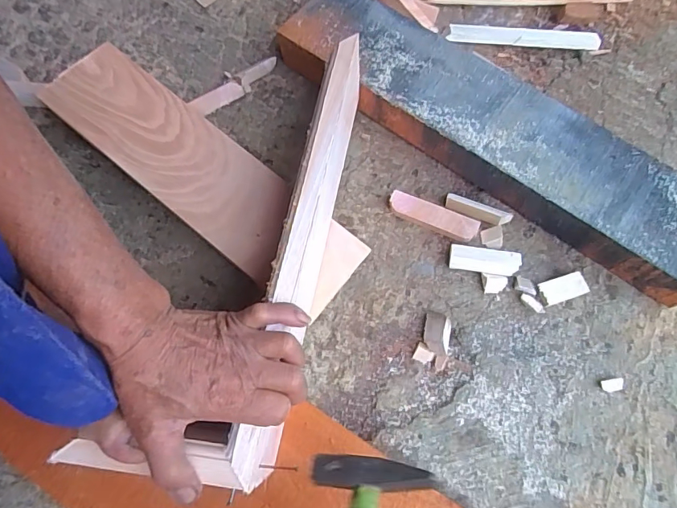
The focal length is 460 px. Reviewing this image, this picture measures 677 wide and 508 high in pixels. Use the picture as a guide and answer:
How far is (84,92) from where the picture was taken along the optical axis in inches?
22.63

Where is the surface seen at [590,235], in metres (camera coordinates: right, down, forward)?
(0.280, -0.020, 0.492)

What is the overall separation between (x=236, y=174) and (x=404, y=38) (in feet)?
0.895

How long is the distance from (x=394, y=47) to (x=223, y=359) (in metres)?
0.435

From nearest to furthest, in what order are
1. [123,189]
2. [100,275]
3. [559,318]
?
[100,275], [559,318], [123,189]

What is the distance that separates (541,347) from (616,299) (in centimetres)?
10.9

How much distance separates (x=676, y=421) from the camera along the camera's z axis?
0.468 m

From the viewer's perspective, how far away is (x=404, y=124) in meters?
0.566

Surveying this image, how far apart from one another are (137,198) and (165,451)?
35.0cm

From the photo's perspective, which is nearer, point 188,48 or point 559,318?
point 559,318

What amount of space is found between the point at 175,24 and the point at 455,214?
1.620 feet

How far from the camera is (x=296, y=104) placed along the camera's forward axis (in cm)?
61.5

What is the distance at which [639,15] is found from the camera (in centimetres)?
64.1

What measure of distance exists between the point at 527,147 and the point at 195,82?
0.447 metres

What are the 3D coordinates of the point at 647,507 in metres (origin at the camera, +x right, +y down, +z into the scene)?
(0.308, 0.253, 0.446)

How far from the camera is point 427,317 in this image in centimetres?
51.8

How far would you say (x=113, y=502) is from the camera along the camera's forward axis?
1.453 ft

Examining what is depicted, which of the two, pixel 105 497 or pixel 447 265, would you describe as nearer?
pixel 105 497

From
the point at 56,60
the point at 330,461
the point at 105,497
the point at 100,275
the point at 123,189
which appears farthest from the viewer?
the point at 56,60

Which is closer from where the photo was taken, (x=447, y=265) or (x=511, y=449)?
(x=511, y=449)

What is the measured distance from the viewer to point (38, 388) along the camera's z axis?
285 mm

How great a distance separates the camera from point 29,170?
27.6cm

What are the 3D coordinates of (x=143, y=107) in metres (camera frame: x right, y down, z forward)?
(-0.237, -0.180, 0.571)
